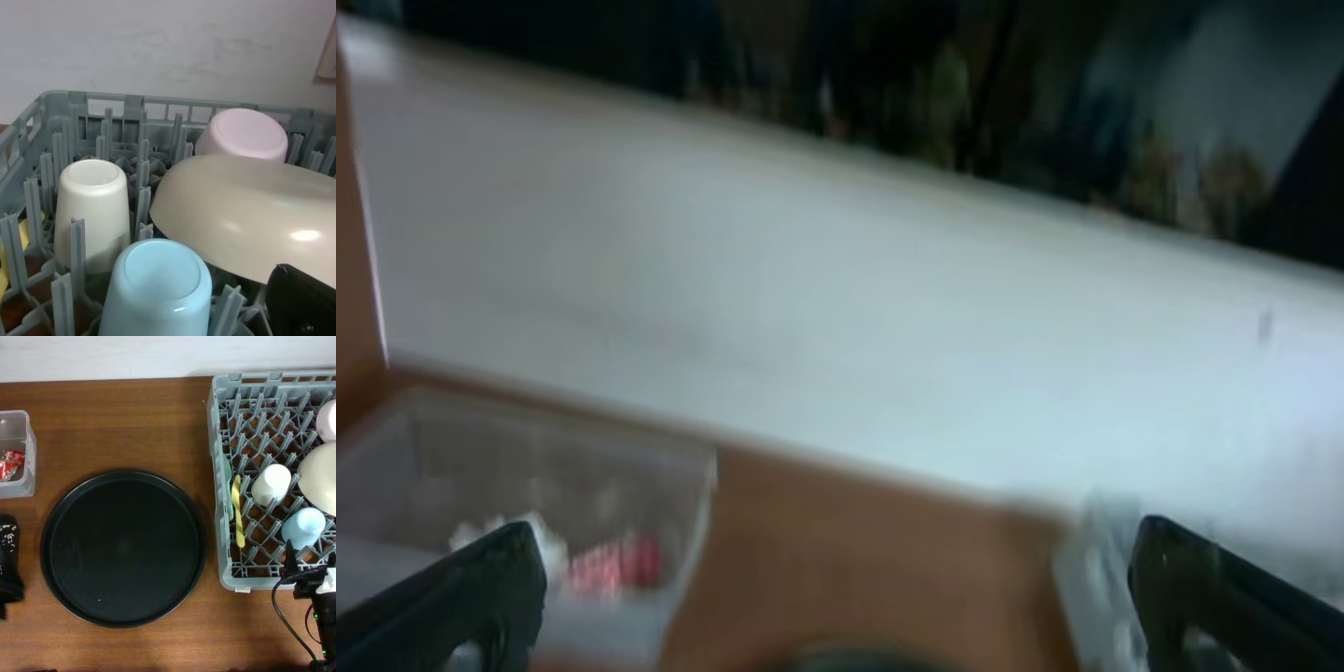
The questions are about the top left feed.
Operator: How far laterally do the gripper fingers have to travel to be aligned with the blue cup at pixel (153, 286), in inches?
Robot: I'd say 0.5 inches right.
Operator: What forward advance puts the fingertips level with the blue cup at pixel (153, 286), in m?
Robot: Estimated 0.052 metres.
